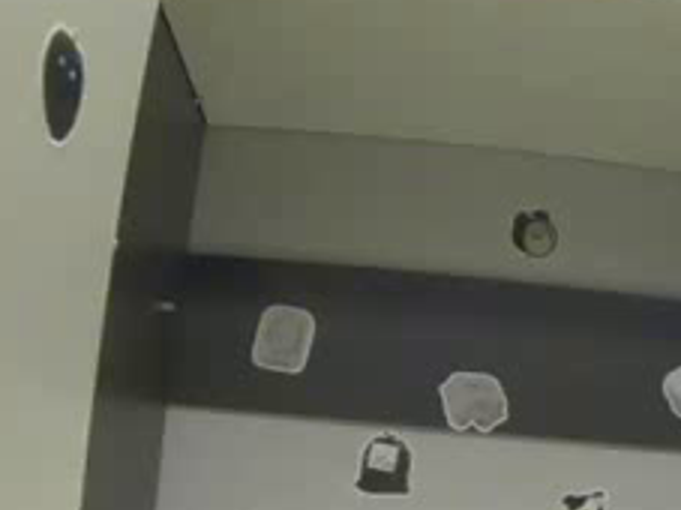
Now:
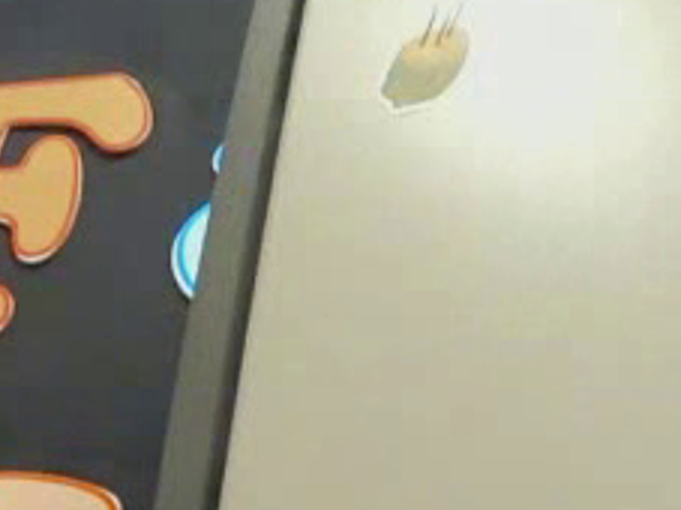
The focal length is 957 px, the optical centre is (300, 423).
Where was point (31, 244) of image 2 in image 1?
out of view
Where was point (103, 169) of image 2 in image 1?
hidden
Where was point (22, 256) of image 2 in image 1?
out of view
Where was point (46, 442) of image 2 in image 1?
out of view
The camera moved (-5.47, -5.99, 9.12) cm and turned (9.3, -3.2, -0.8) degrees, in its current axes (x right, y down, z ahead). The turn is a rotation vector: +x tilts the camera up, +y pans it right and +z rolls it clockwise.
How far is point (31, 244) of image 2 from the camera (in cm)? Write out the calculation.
In image 1: out of view, so can't triangulate
Depth ≈ 78.9 cm
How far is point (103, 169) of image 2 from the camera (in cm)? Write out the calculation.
In image 1: hidden, so can't triangulate
Depth ≈ 81.2 cm
